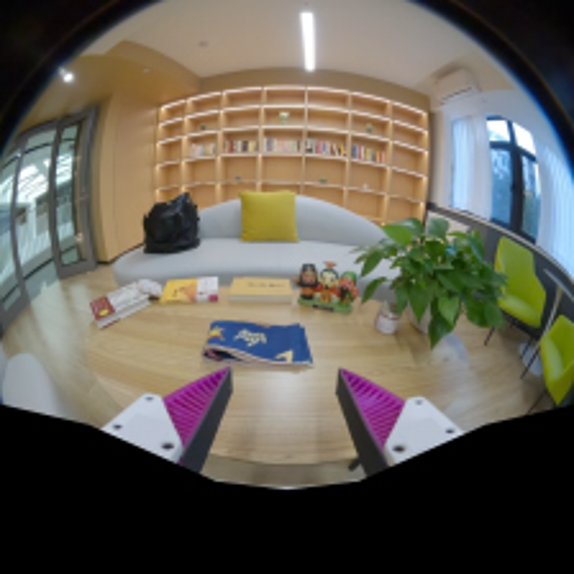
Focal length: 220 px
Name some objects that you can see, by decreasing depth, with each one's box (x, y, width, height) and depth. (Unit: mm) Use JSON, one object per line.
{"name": "wooden bookshelf", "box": [156, 85, 274, 141], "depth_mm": 2547}
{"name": "grey sofa", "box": [113, 195, 282, 97], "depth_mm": 1624}
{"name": "yellow pillow", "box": [238, 190, 62, 51], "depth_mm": 1503}
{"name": "black leather bag", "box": [144, 192, 56, 62], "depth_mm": 1152}
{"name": "yellow and white book", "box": [159, 277, 59, 28], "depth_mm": 734}
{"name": "colorful figurine", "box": [318, 261, 20, 41], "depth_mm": 698}
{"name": "colorful figurine", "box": [297, 264, 21, 36], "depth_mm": 688}
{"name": "colorful figurine", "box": [338, 272, 21, 33], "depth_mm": 660}
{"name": "red and white book", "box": [90, 282, 61, 46], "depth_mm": 584}
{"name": "green potted plant", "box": [356, 218, 149, 130], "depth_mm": 411}

